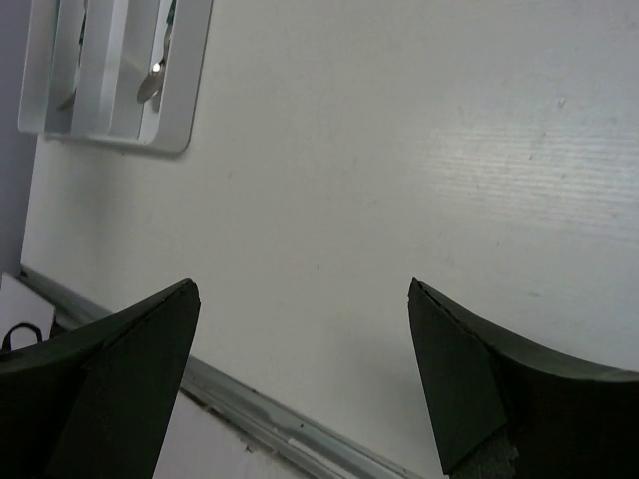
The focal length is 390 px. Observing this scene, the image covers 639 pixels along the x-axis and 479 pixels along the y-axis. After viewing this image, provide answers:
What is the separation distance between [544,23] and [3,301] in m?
0.856

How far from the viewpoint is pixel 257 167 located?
391 millimetres

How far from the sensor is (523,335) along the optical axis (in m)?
0.264

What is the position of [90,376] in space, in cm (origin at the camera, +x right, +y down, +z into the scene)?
(-4.7, 2.7, 7.9)

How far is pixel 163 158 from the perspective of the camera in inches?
18.46

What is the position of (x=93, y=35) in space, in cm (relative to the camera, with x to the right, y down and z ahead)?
(-30.6, -28.4, 52.2)

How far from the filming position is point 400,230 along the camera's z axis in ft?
1.020

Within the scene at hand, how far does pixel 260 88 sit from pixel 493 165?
239 millimetres

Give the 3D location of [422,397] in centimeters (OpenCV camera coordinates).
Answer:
(7.9, 11.7, 29.8)

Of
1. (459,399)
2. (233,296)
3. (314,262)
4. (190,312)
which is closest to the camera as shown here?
(459,399)

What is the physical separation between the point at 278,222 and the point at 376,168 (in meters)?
0.110

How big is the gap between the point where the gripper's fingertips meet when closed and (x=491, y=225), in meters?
0.183

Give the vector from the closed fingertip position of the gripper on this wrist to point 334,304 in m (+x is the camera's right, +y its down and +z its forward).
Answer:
(0.019, 0.035, 0.190)

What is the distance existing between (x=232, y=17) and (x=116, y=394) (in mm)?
432

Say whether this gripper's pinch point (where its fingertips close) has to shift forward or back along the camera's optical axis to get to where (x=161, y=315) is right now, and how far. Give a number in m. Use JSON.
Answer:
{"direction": "back", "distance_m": 0.036}

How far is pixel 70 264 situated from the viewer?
576mm

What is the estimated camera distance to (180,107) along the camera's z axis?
425mm

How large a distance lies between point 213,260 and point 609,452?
39.8 cm

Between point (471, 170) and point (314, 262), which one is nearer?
point (471, 170)

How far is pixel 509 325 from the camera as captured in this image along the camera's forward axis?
0.880ft

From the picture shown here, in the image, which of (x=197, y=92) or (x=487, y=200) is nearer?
(x=487, y=200)

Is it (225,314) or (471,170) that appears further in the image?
(225,314)

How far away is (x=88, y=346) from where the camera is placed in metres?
0.082

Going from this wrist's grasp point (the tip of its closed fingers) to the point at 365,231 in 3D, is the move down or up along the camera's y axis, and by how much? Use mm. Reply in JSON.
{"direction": "up", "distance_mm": 29}

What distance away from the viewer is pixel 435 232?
0.297m

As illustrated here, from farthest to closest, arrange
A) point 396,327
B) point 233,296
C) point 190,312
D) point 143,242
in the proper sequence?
1. point 143,242
2. point 233,296
3. point 396,327
4. point 190,312

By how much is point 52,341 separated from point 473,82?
0.300 meters
